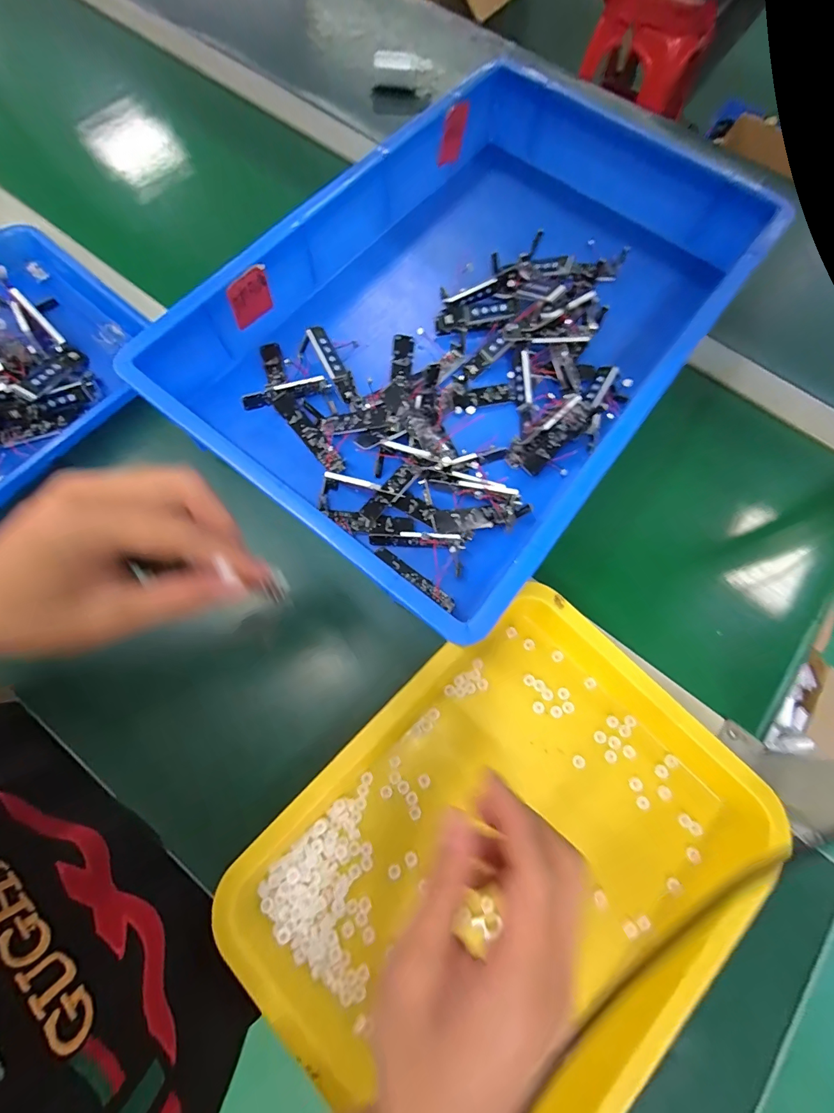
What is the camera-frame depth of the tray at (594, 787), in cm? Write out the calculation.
Edge pixels: (701, 723), (331, 1108)
Physical size across the line of sight ≈ 37.1 cm
Size in the image = √((701 − 331)² + (1108 − 723)²) = 534 px
Focal length ≈ 420 px
Depth = focal length × physical size ÷ size in the image = 420 × 37.1 ÷ 534 = 29.2 cm
